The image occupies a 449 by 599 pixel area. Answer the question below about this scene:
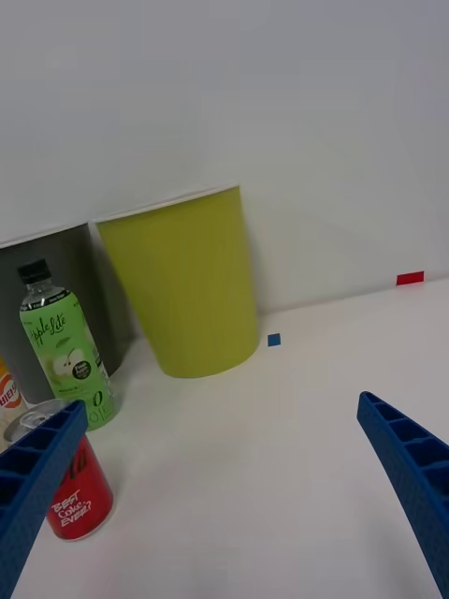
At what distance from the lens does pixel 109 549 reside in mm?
282

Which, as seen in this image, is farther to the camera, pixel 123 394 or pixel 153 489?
pixel 123 394

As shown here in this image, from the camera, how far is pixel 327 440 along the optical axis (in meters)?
0.336

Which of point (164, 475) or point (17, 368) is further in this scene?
point (17, 368)

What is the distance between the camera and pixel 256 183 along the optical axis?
0.571 metres

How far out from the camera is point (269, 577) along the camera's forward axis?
236mm

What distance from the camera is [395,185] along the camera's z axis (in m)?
0.565

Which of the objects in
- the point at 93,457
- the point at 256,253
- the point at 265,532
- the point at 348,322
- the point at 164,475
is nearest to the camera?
the point at 265,532

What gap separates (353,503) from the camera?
0.272 m

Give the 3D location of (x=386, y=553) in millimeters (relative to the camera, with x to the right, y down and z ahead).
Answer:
(105, 163, 234)

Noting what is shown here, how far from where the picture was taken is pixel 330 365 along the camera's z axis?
1.467 ft

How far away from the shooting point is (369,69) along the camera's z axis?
508 mm

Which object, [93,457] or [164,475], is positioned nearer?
[93,457]

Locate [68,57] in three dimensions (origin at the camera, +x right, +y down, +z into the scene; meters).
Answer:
(-0.219, -0.344, 0.513)

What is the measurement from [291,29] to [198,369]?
477 mm

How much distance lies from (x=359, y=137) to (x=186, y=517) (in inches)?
21.15

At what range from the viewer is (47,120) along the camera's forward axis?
0.543 m

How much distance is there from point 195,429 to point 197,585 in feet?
0.530

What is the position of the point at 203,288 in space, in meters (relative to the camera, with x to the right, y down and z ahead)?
(-0.024, -0.014, 0.449)

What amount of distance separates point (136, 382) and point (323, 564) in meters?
0.349

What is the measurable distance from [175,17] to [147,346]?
49.0 cm

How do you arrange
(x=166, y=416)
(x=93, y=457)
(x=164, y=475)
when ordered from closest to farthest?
(x=93, y=457)
(x=164, y=475)
(x=166, y=416)

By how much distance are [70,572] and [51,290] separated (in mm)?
263
